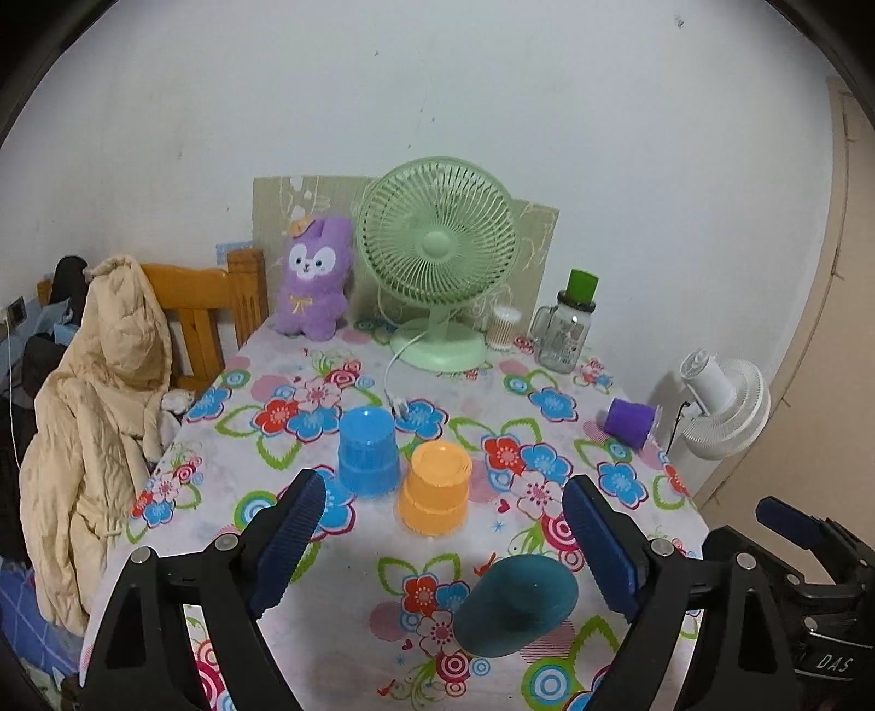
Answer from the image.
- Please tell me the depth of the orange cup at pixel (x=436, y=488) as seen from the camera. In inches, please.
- 10.5 in
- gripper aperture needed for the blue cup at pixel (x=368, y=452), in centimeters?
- 5.8 cm
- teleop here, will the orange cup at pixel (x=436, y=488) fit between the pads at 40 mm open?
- No
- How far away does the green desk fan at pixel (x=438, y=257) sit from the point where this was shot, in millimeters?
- 407 mm
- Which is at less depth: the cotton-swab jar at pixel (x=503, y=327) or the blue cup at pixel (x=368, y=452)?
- The blue cup
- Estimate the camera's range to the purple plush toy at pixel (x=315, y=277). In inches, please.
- 20.8 in
